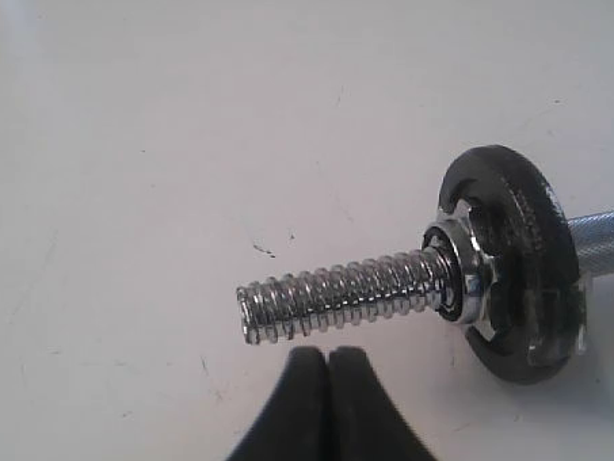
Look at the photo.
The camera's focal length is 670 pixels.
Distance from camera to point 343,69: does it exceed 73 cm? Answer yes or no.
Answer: No
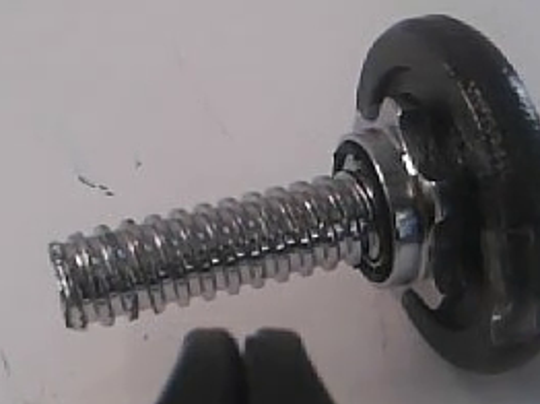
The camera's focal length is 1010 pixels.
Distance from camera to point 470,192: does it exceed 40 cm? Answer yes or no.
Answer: No
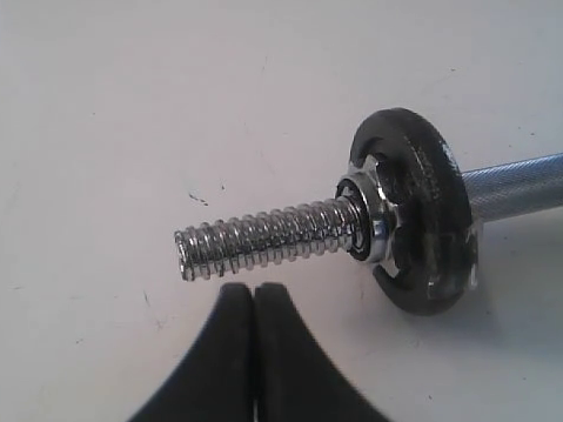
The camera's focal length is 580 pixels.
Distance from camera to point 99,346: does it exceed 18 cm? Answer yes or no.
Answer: Yes
